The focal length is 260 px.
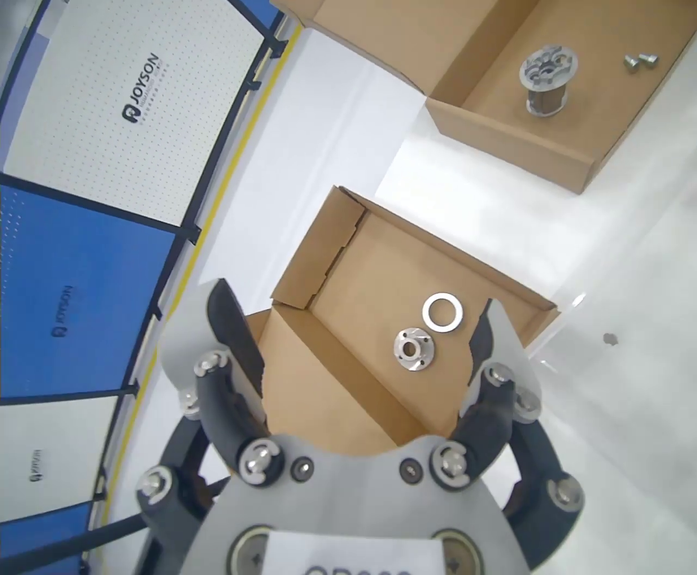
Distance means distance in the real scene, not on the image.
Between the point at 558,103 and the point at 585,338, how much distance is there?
264 mm

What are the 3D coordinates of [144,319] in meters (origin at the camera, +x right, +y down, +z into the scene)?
(-1.266, 0.189, 1.590)

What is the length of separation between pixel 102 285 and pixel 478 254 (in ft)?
5.802

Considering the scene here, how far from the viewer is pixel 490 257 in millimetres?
314

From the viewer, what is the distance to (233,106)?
4.331 ft

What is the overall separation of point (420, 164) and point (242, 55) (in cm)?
141.6

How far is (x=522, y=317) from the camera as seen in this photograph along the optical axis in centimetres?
28.7

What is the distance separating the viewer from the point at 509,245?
30.5 cm

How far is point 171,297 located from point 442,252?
6.163 ft

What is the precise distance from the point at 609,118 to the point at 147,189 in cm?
164.7

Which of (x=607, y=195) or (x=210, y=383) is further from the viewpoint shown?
(x=607, y=195)

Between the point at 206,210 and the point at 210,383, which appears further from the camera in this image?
the point at 206,210

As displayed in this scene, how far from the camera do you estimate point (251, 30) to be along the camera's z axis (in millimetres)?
1175

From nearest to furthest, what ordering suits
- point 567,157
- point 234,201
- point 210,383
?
point 210,383, point 567,157, point 234,201

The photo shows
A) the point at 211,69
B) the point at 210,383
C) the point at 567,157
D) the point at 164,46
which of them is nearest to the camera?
the point at 210,383

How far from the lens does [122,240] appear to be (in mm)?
1291

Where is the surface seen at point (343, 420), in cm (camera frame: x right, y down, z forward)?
(-0.2, 16.6, 32.7)

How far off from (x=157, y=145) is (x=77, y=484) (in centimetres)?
262.6

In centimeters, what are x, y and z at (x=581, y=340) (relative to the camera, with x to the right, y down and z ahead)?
(24.4, 5.3, 25.6)

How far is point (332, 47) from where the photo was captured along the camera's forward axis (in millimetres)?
1136

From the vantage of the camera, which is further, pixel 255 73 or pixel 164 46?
pixel 255 73

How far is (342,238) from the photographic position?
1.400 ft

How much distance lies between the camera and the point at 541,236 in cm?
28.8
